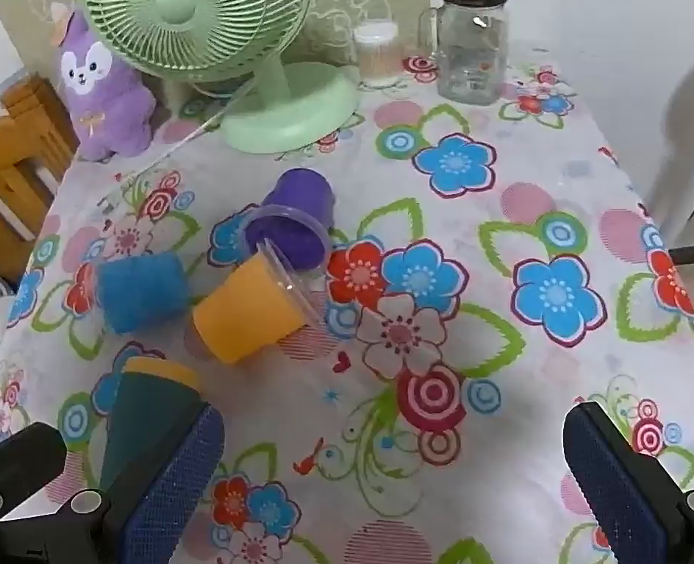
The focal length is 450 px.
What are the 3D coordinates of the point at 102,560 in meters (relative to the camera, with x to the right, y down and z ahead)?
(-0.045, 0.049, 0.061)

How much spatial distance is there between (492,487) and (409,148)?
34.1 cm

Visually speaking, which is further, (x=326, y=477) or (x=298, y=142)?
(x=298, y=142)

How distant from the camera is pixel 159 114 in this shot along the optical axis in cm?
60.4

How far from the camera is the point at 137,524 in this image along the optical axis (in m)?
0.072

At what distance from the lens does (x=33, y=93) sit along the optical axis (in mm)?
505

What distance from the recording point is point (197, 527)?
29.1 centimetres

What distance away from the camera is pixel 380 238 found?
40.4 centimetres

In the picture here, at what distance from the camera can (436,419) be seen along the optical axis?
30.8 centimetres

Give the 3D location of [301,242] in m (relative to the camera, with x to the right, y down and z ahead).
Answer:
(-0.036, -0.032, 0.360)

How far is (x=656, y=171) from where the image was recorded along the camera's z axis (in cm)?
76.0

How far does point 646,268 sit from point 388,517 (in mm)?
300

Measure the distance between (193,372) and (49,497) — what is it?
20.6cm

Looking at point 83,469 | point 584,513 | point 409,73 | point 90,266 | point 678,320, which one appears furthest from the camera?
point 409,73

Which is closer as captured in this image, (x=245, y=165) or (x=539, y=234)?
(x=539, y=234)

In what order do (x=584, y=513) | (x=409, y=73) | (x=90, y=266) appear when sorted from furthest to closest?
(x=409, y=73)
(x=90, y=266)
(x=584, y=513)

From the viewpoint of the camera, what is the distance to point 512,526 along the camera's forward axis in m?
0.255

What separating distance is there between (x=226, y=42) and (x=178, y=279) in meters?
0.210

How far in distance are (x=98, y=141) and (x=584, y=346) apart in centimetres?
61.8

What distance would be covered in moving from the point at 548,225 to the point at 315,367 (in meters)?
0.240

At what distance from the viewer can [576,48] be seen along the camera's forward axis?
1.820ft

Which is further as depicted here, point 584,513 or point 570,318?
point 570,318

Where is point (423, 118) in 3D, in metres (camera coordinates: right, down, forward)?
(0.084, -0.188, 0.489)
